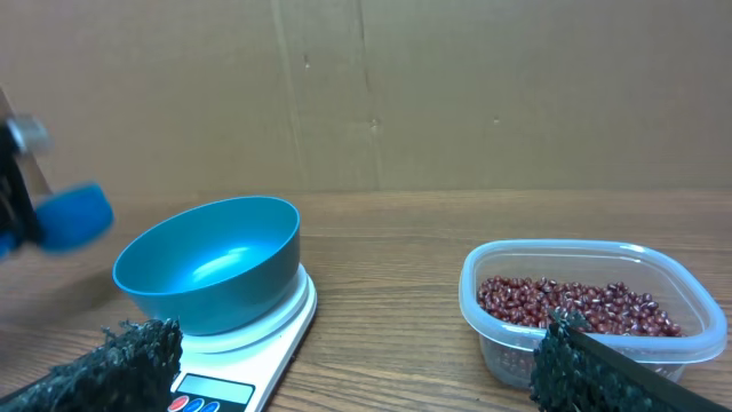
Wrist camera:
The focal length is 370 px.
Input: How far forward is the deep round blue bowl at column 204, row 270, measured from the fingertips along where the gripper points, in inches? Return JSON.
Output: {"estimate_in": 10.3}
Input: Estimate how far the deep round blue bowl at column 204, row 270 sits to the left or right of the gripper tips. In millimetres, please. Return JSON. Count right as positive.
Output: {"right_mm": -175}
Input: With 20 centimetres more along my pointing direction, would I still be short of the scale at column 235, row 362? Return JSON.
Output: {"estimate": false}
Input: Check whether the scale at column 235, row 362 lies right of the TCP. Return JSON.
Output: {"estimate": false}
